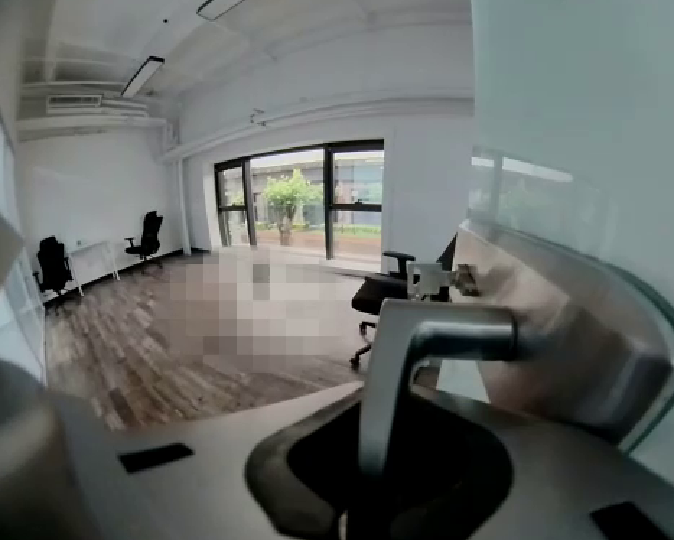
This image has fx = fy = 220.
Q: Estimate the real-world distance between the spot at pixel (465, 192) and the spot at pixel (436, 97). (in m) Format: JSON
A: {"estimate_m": 1.02}
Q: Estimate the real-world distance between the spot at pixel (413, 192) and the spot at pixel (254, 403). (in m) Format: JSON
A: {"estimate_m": 2.45}
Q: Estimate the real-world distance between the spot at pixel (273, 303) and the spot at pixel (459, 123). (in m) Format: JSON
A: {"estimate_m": 2.76}
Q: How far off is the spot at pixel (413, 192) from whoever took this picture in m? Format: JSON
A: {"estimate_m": 2.32}
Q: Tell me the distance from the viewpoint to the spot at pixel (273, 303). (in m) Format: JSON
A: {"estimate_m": 2.34}
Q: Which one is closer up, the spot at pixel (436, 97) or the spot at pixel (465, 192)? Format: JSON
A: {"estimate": "spot at pixel (436, 97)"}
